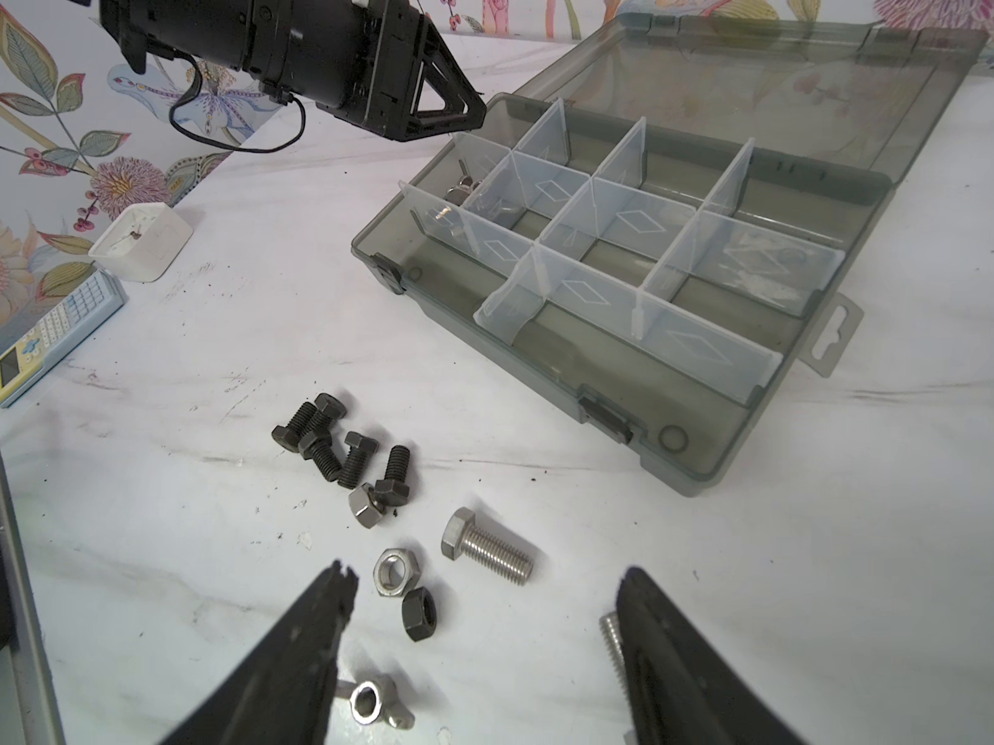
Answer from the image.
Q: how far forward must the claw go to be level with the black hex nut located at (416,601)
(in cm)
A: 8.2 centimetres
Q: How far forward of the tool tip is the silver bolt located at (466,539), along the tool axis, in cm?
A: 10.2 centimetres
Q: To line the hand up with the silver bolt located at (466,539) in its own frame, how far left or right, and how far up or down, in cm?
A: left by 0.5 centimetres, down by 10.4 centimetres
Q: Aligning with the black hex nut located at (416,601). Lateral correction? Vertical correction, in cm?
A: left by 3.2 centimetres, down by 12.5 centimetres
